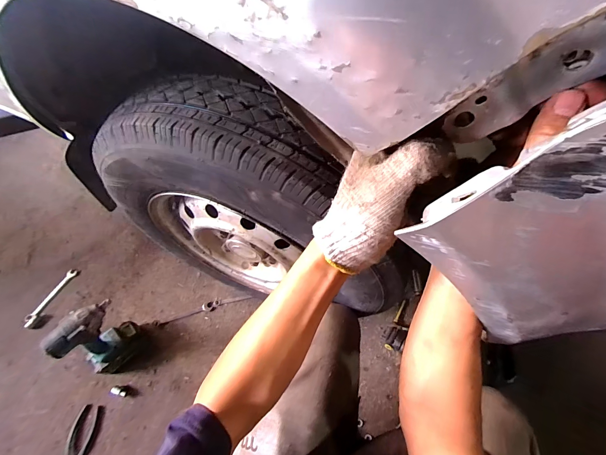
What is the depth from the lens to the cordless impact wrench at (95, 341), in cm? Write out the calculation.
Opposite edges: (109, 299), (53, 358)
Physical size across the view: about 20.3 cm
Size in the image = sqrt((109 - 53)^2 + (358 - 299)^2) = 81 px
Focal length: about 310 px
Depth = focal length * physical size / size in the image = 310 * 20.3 / 81 = 77.7 cm
